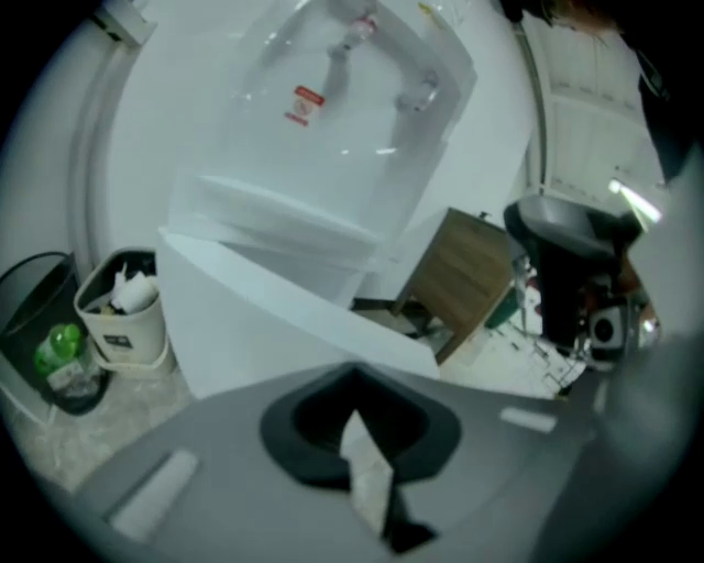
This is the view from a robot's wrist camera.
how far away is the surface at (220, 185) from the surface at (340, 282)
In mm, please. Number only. 215
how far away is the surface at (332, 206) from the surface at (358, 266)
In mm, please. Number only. 92
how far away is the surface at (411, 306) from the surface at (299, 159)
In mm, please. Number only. 1174
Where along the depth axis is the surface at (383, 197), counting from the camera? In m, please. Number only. 0.232
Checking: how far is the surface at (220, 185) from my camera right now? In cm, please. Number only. 10.9
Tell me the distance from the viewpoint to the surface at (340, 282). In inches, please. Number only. 11.2
